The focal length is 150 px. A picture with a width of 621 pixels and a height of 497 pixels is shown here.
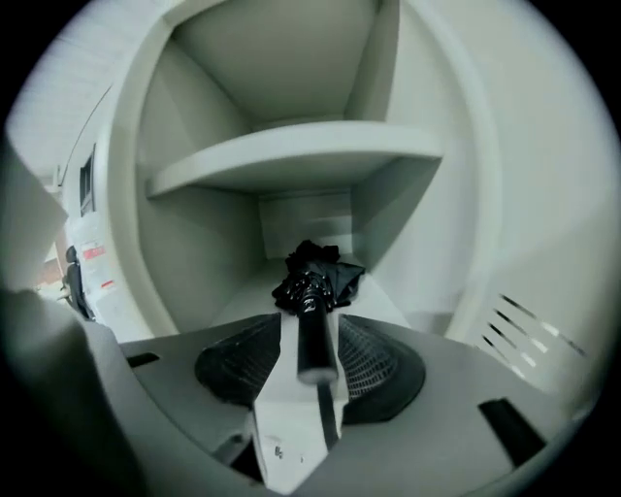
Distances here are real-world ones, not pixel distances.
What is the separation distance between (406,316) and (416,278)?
61 mm

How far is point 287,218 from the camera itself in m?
0.451

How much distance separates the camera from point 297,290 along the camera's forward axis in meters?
0.194

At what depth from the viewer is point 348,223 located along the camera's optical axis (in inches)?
17.69

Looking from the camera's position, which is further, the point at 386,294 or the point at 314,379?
the point at 386,294

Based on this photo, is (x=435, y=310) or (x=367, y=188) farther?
(x=367, y=188)

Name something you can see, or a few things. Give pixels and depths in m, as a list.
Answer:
- black folded umbrella (315, 282): 0.197 m

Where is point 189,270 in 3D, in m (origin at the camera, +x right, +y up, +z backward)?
(-0.162, -0.032, -0.162)

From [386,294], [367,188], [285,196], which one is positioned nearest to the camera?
[386,294]

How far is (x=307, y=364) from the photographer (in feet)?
0.302

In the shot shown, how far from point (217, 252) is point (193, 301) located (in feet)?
0.304

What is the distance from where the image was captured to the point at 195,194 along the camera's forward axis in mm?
172

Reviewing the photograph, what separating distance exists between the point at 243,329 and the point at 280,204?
418 mm

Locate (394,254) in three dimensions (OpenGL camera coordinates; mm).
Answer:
(123, -13, -199)

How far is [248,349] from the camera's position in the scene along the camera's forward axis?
57 mm

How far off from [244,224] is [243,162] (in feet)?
0.856

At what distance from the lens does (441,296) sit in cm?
10.3

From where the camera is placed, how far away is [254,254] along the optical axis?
38.5 cm
